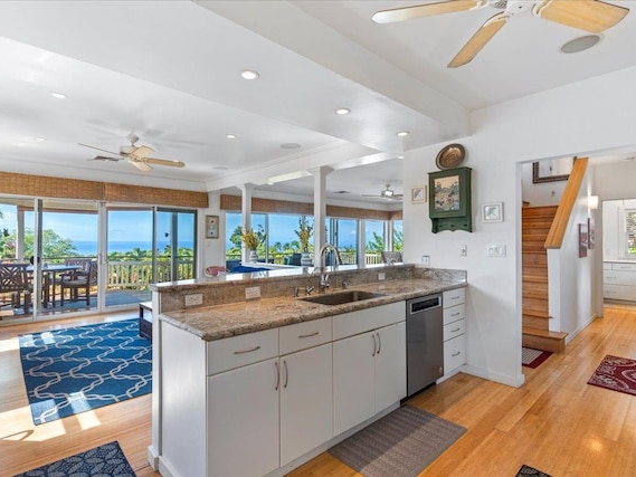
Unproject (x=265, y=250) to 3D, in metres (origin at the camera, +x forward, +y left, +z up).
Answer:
(8.82, 1.34, -0.31)

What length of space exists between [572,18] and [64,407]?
414 centimetres

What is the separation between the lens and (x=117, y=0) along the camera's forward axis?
57.1 inches

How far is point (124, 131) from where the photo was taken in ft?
13.5

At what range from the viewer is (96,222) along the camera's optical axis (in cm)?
634

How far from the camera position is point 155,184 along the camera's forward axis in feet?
22.4

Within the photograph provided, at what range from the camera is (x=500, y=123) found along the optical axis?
3.25 metres

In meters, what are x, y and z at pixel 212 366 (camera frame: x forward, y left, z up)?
(1.62, 0.49, -0.60)

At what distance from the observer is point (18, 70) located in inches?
103

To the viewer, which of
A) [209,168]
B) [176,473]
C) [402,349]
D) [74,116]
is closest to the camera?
[176,473]

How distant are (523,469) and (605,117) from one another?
2576mm

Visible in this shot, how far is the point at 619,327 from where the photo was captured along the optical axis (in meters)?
5.08

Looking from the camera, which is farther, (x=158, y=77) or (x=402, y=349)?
(x=402, y=349)

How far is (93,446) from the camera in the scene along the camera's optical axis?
88.2 inches

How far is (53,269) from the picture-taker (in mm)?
5900

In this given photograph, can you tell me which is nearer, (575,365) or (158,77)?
(158,77)

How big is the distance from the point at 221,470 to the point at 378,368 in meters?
1.22

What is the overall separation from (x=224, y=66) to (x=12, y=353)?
4343 millimetres

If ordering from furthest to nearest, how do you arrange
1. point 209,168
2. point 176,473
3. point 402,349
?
1. point 209,168
2. point 402,349
3. point 176,473

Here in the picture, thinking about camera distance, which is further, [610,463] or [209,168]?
[209,168]

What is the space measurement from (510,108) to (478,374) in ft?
8.28

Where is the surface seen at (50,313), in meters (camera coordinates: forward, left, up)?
(5.88, 4.56, -1.28)

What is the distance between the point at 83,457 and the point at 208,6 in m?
2.62
